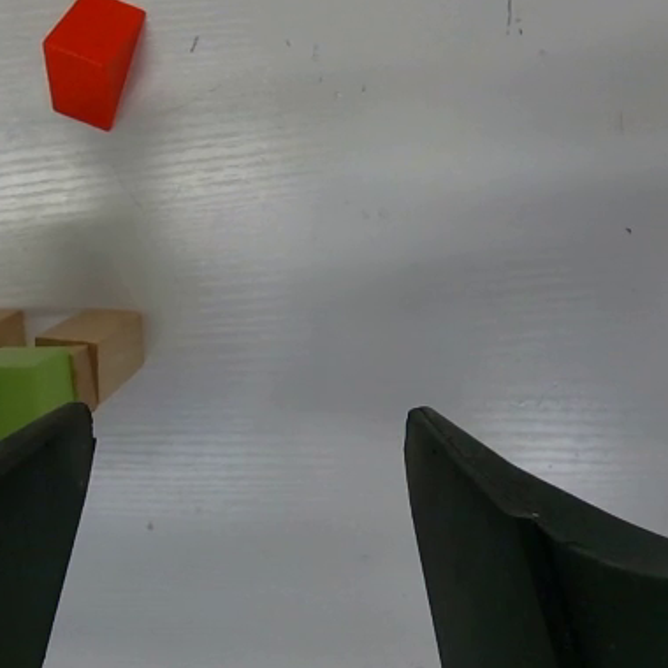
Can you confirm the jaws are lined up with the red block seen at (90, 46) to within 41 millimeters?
Nope.
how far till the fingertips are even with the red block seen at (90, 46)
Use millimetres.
158
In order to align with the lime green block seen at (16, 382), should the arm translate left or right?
left
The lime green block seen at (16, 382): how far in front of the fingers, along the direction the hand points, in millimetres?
43
